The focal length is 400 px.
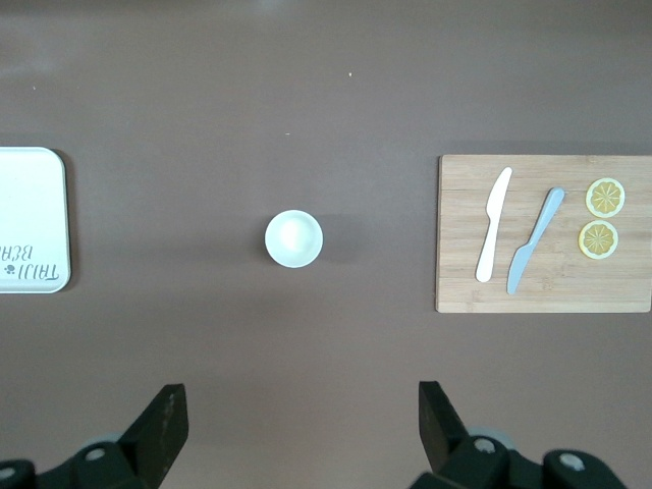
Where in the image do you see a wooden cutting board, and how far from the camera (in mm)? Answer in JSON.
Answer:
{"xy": [545, 234], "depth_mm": 589}

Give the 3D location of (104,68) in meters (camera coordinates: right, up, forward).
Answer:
(-0.334, 0.264, 0.581)

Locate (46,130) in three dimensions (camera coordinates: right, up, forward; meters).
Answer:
(-0.426, 0.174, 0.589)

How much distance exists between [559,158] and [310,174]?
371 mm

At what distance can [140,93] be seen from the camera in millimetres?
585

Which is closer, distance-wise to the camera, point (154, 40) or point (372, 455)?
point (154, 40)

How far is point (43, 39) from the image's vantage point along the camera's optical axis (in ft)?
1.896

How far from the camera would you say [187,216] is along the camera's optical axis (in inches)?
23.64

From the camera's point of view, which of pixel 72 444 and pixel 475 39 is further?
pixel 72 444

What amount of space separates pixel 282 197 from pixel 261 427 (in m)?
0.368

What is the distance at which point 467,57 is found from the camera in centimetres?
58.0

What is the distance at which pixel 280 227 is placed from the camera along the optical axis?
0.561 meters

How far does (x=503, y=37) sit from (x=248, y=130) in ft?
1.323

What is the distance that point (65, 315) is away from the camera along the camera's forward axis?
0.613 meters

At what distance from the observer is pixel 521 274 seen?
594 millimetres

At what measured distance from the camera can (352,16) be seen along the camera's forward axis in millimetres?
575

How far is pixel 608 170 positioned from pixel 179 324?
69.2 cm

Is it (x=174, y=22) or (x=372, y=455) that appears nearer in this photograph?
(x=174, y=22)
